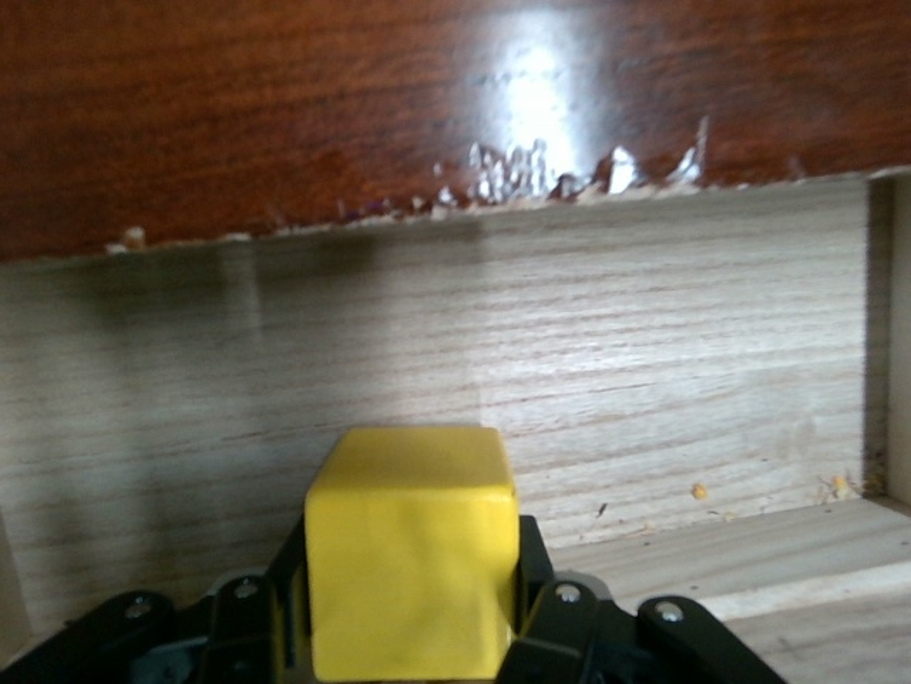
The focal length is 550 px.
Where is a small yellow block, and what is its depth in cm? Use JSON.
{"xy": [413, 506], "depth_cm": 12.8}
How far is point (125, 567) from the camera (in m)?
0.170
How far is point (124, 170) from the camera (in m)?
0.081
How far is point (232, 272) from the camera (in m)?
0.163
